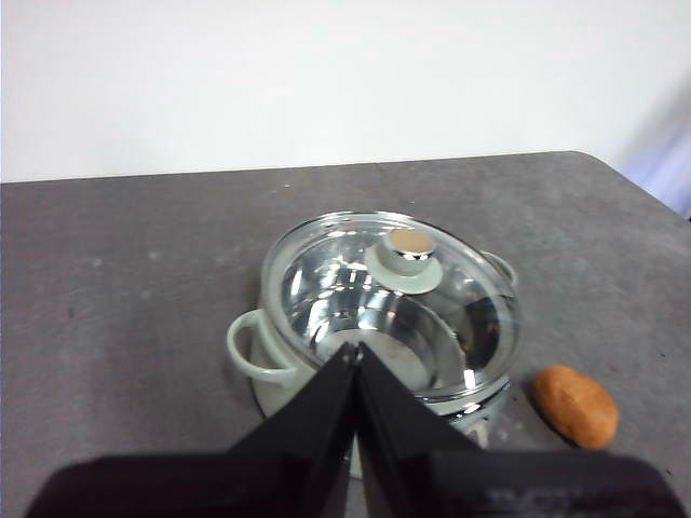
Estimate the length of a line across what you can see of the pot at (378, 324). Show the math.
True size: about 23.1 cm
Edge pixels: (259, 307), (518, 334)
Size in the image = sqrt((518 - 259)^2 + (334 - 307)^2) = 260 px
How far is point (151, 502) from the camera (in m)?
0.052
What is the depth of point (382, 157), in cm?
95.7
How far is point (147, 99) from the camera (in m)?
0.696
